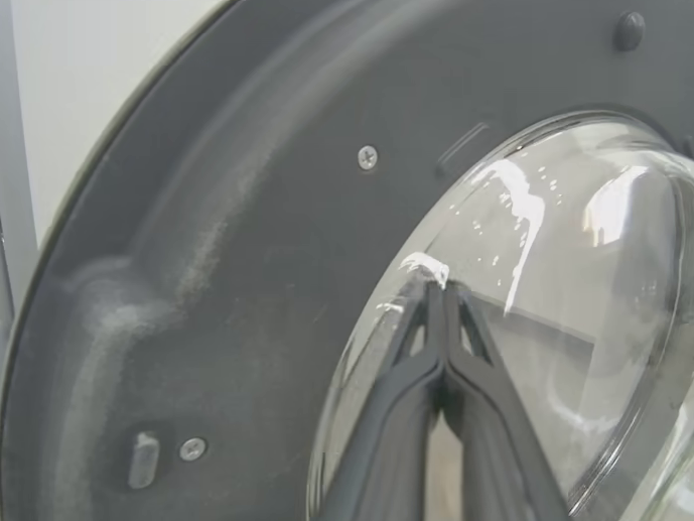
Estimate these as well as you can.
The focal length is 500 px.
[request] Please compute the straight-line distance between the spot at (331, 179) and the spot at (388, 46). [cm] Leave out the unit.
[reply] 3.1
[request] What's the z-distance of the spot at (388, 46) from the camera? [cm] Leave out the unit.
[reply] 10.0
[request] How far off is the spot at (321, 72) from whoever took this picture? [cm] Leave out the unit.
[reply] 9.8
[request] At what distance from the camera does the spot at (331, 179) appear? [cm] Leave out the unit.
[reply] 10.9
[request] Find the distance between the spot at (294, 27) and the camera. [cm] Leave out the unit.
[reply] 9.9
[request] how far between the spot at (321, 72) and the spot at (294, 27)
[cm] Leave out the unit.
[reply] 1.1
[request] In this picture, how far from the camera is the spot at (563, 19)? [cm] Leave out the unit.
[reply] 11.7
